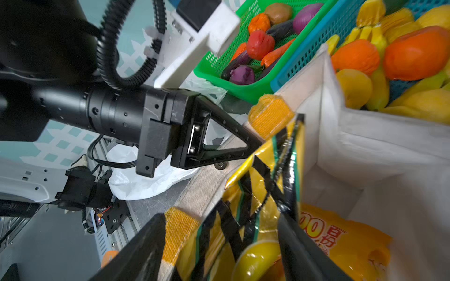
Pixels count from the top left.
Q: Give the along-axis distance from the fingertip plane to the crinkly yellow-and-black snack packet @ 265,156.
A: 23 millimeters from the fingertips.
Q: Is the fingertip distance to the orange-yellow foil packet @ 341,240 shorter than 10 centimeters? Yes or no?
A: No.
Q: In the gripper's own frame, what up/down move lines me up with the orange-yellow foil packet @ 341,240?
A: Move 84 millimeters down.
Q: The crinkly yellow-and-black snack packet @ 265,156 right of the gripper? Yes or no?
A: Yes.
